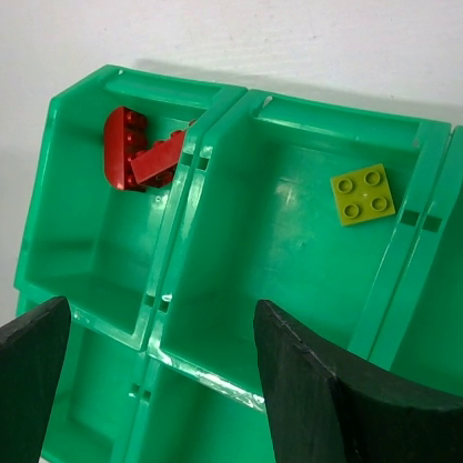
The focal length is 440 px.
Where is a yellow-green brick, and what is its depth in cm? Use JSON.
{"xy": [363, 194], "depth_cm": 26.4}
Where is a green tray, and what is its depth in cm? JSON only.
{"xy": [178, 245], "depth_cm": 26.0}
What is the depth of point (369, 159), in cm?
26.5
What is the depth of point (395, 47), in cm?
26.8
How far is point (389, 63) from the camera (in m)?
0.271
